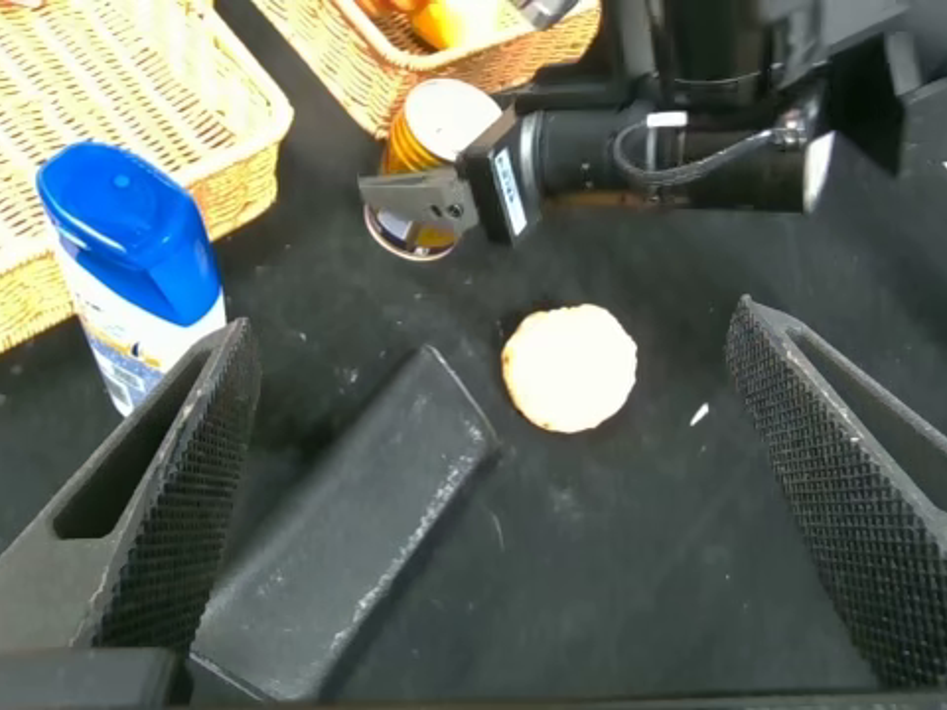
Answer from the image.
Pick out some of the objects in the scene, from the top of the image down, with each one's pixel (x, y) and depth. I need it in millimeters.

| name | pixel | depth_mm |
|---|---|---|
| wicker basket | [369, 68] | 396 |
| white bottle blue cap | [113, 212] | 179 |
| round beige cookie | [567, 369] | 359 |

